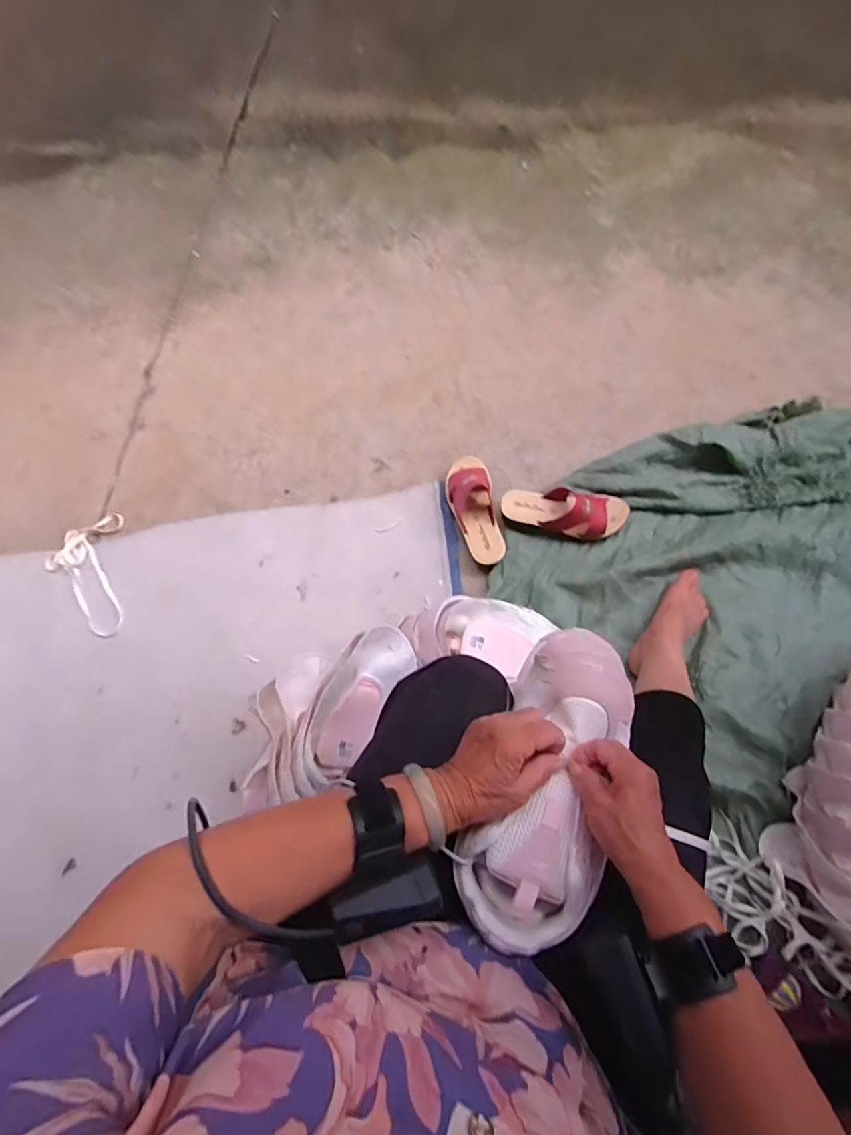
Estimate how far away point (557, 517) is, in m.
0.917
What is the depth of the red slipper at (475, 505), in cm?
95.4
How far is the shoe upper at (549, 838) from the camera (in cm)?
46.5
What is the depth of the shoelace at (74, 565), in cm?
97.2
